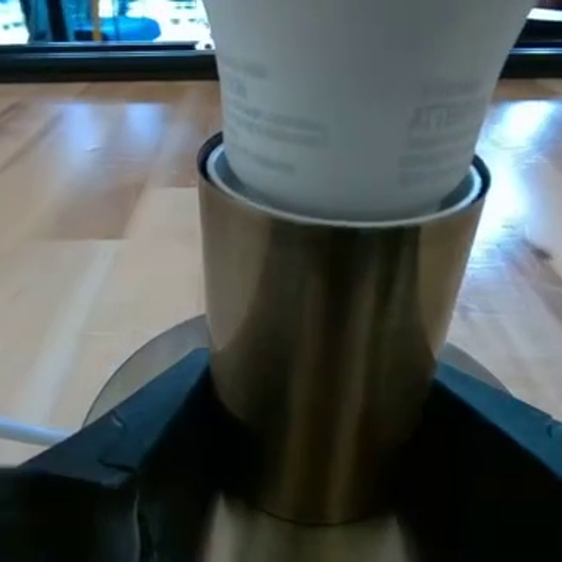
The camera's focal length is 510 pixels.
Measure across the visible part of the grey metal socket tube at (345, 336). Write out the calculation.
True size ≈ 3.6 cm
Edges: (208, 324), (442, 345)
Size in the image = √((442 − 208)² + (345 − 324)²) = 235 px
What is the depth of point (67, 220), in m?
0.24
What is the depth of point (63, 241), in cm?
22.7
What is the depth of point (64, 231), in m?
0.23
